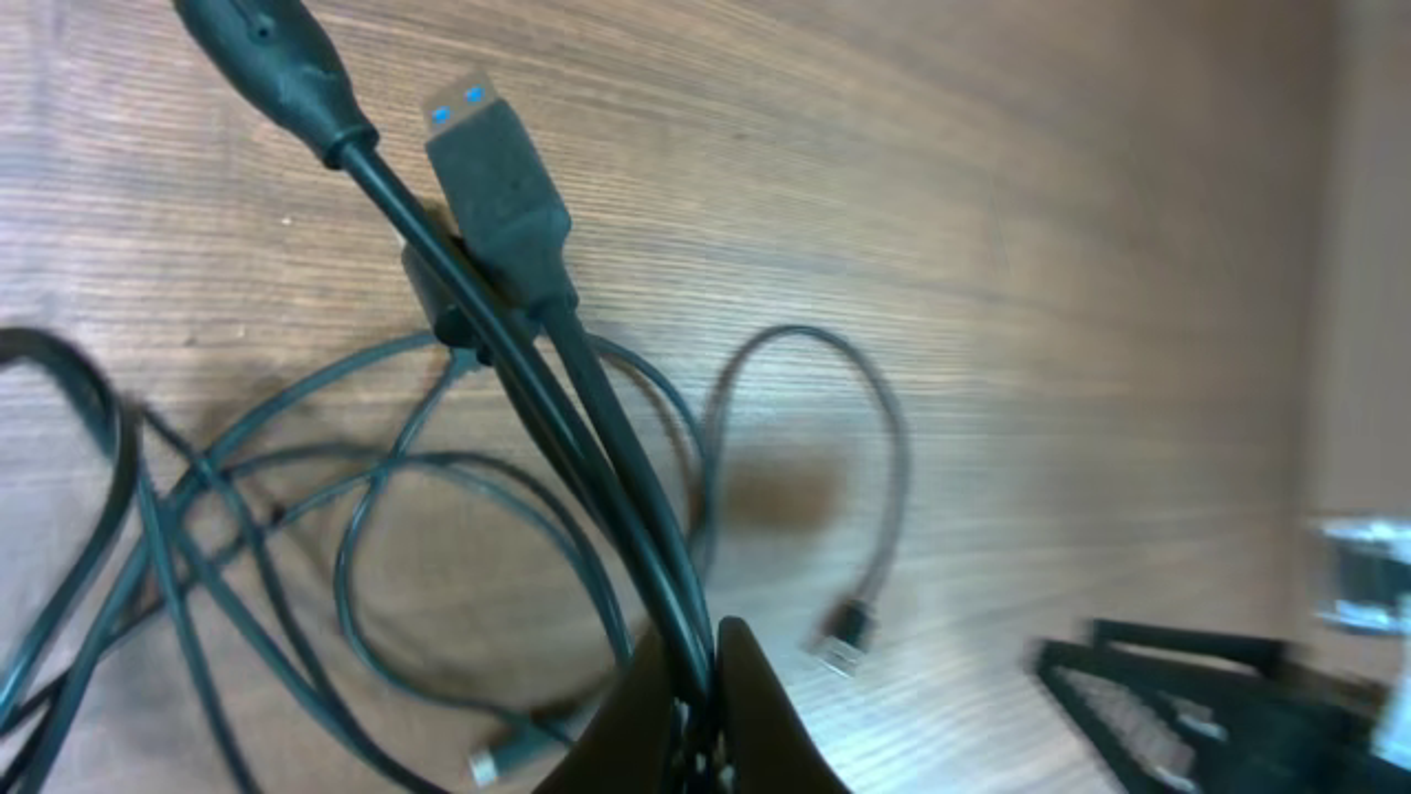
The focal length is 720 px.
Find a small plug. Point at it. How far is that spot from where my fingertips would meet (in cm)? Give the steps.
Where the fingertips would meet: at (699, 652), depth ≈ 9.5 cm
Small plug: at (845, 638), depth ≈ 33.4 cm
Forward = object depth - fingertip depth = 33.4 - 9.5 = 23.9 cm
Right of the fingertips ≈ 6.6 cm
Down from the fingertips ≈ 7.8 cm
Distance = √(forward² + right² + down²) = √(23.9² + 6.6² + 7.8²) = 26.0 cm
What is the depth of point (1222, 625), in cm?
60.6
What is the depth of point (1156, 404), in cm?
50.6
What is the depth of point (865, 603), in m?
0.341
